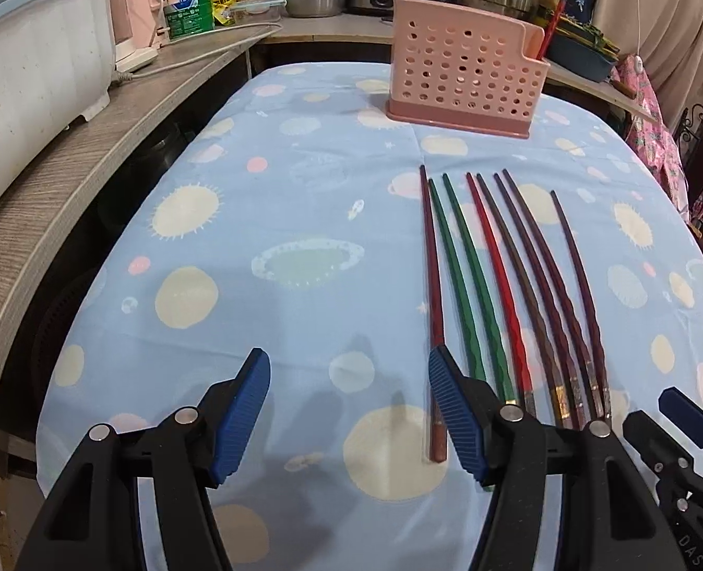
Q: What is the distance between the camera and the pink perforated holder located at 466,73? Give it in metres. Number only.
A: 0.272
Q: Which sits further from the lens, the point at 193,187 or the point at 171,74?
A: point at 171,74
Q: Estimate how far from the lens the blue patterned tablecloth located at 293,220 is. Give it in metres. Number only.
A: 0.235
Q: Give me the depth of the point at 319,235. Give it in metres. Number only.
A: 0.226
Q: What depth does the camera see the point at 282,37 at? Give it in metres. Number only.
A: 0.502
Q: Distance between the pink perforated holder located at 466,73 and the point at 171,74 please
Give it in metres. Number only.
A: 0.365
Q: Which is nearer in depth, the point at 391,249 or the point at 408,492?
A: point at 408,492
